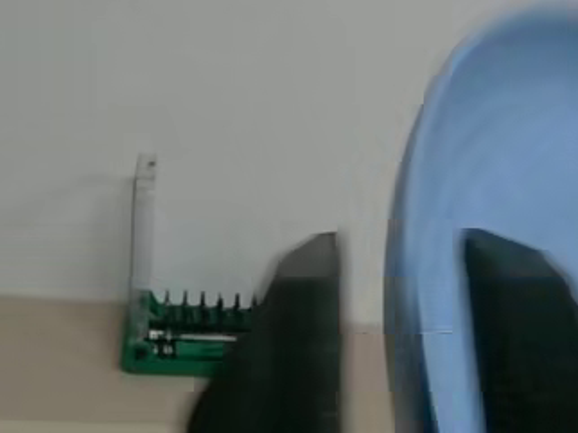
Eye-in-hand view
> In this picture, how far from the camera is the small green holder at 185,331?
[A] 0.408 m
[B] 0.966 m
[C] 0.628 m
C
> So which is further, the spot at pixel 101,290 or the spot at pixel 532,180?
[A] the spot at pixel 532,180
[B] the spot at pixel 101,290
B
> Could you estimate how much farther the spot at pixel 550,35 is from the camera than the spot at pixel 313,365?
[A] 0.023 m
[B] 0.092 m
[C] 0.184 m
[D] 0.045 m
B
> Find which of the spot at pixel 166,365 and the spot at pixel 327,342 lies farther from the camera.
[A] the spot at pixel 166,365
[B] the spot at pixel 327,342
A
